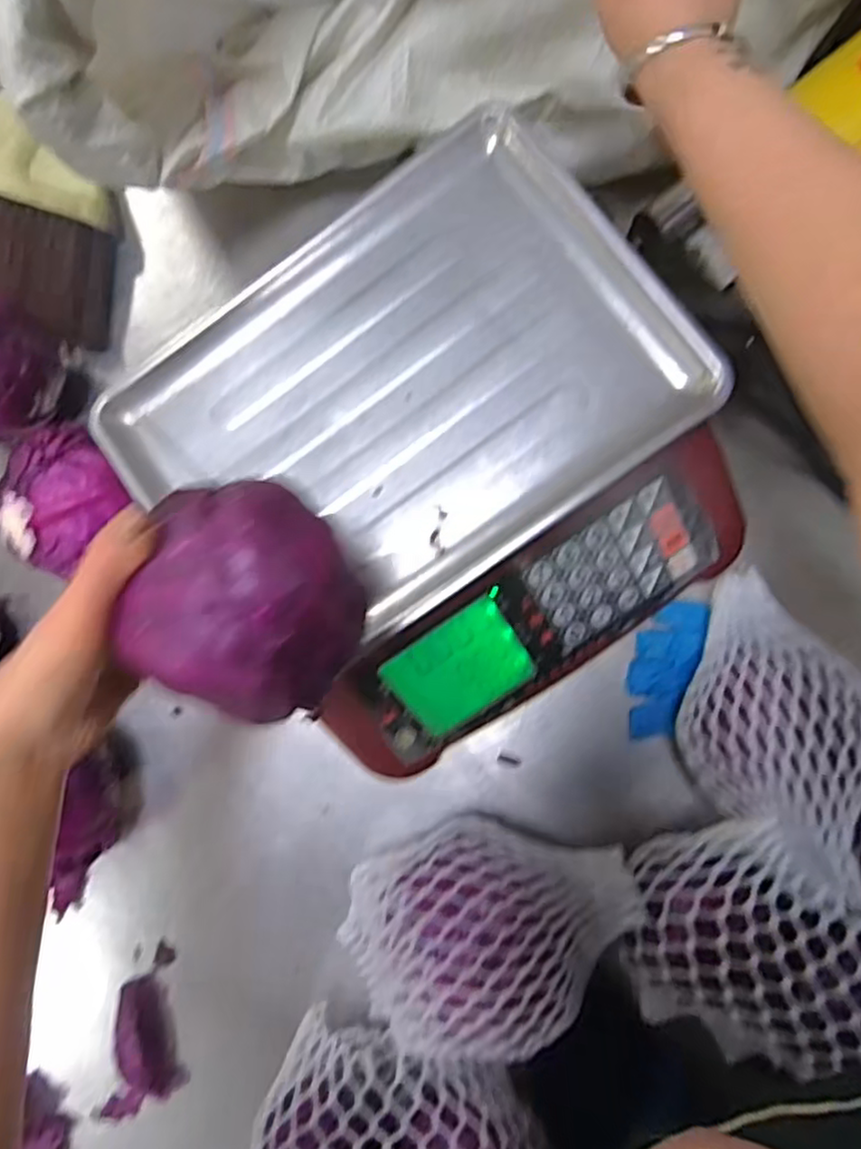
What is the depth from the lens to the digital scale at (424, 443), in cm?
45.3
